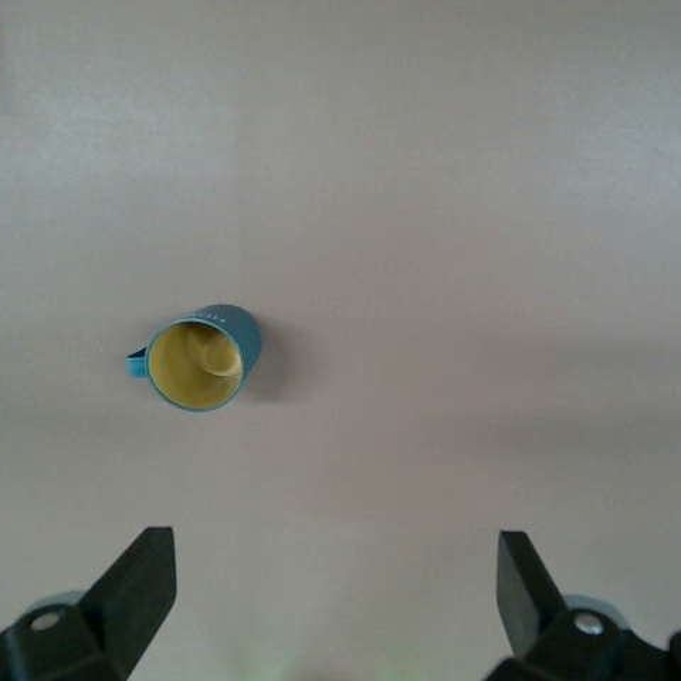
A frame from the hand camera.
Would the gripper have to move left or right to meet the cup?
left

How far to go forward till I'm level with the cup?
around 38.4cm

